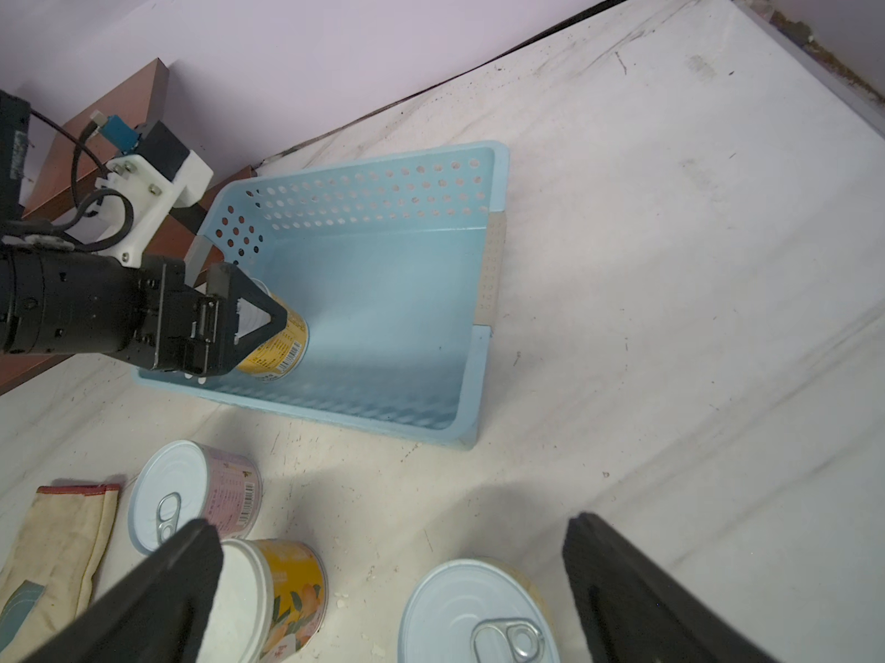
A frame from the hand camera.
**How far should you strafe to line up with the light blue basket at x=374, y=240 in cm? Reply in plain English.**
Should be 1.8 cm to the left.

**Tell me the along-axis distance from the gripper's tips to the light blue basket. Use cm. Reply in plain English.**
Close to 33.1 cm.

